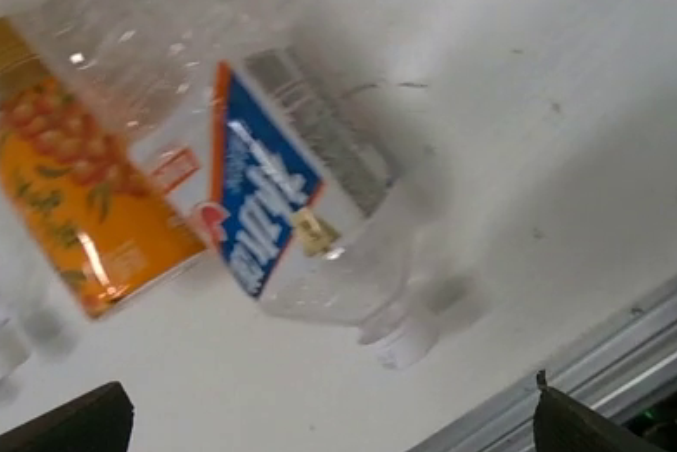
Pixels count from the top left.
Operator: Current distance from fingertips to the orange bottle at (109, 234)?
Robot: Looks like 14.5 centimeters.
